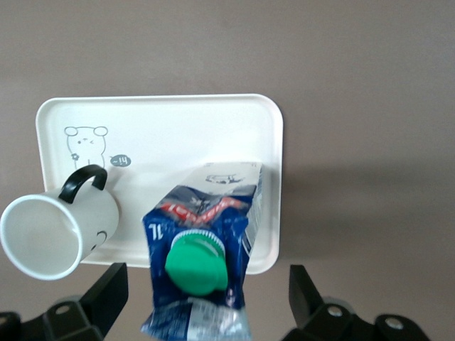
Question: If the green cap at pixel [195, 266] were mistakenly moved to exactly where the white cup is, would it shift to the right or left?
Answer: left

Question: To get the white cup sharp after focusing on the green cap at pixel [195, 266], would the focus have to move farther out?
Answer: yes

Question: Would a leftward swipe starting at the white cup, as seen by the camera, head toward the green cap at pixel [195, 266]?
Answer: no

Question: Using clock directions with 12 straight ahead, is the tray at pixel [149, 140] nearer 9 o'clock or 3 o'clock for someone behind the camera facing the same way?
Answer: 9 o'clock

